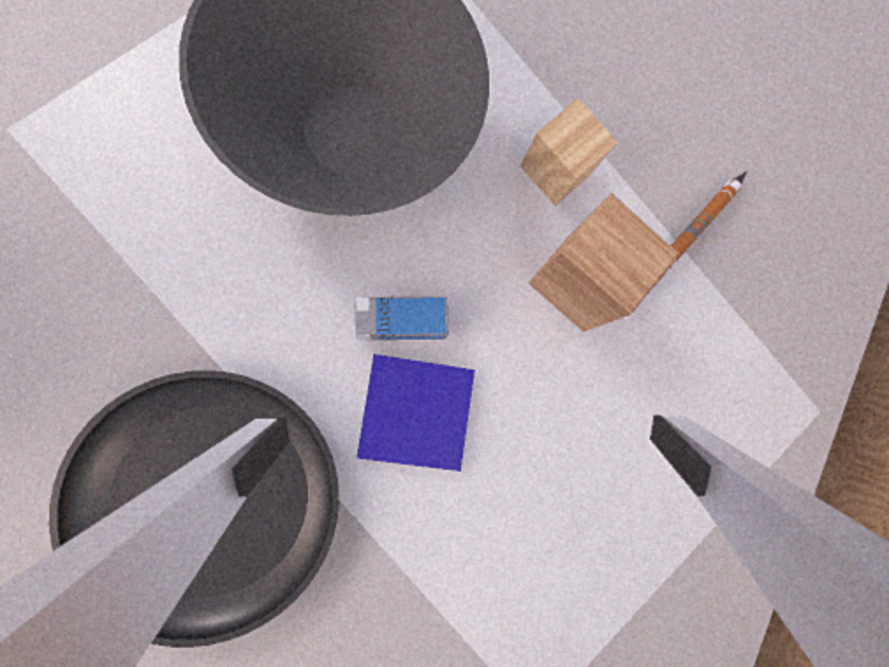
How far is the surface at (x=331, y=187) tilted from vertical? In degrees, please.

42°

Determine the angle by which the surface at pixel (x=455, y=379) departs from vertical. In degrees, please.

90°

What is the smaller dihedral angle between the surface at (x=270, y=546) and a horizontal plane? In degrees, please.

0°

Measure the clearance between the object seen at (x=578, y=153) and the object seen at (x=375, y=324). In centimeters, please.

9.5 cm

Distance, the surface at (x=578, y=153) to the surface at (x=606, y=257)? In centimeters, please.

7.2 cm

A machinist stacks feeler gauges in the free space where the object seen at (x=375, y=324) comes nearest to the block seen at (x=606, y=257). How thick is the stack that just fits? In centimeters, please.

5.3 cm

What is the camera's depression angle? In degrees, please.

80°

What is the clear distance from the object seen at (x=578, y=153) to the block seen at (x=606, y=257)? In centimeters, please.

2.1 cm

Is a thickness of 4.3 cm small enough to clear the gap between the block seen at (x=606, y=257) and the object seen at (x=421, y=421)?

yes

